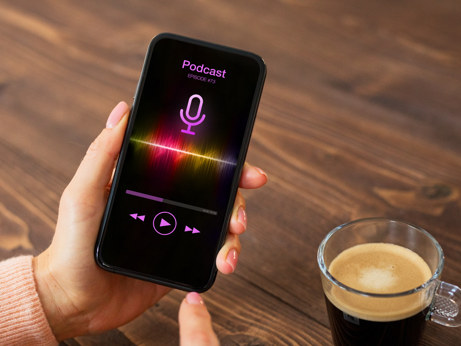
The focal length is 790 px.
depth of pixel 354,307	17.4 inches.
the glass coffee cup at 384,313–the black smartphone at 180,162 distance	6.1 inches.
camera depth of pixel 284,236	22.0 inches.
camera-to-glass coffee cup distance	17.2 inches.
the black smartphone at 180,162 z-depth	19.6 inches.
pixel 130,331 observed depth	20.1 inches.
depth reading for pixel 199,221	19.5 inches.
